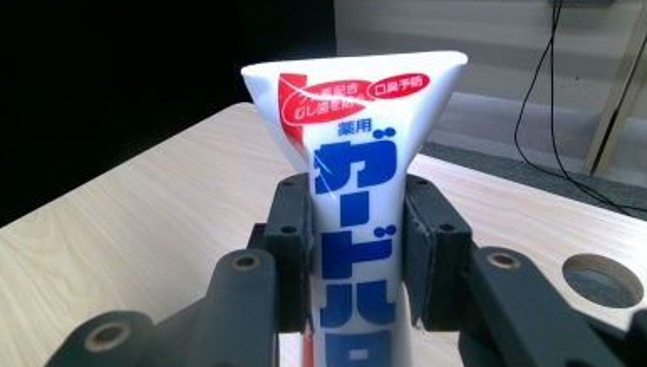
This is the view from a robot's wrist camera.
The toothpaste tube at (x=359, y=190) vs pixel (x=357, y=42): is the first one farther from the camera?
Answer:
no
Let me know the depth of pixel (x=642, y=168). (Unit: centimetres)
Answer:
122.4 centimetres from the camera.
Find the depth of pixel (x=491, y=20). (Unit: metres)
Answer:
1.208 metres.
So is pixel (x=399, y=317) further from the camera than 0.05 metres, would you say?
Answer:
yes
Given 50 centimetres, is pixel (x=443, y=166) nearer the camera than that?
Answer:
yes
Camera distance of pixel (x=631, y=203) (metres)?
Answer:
About 1.207 metres.
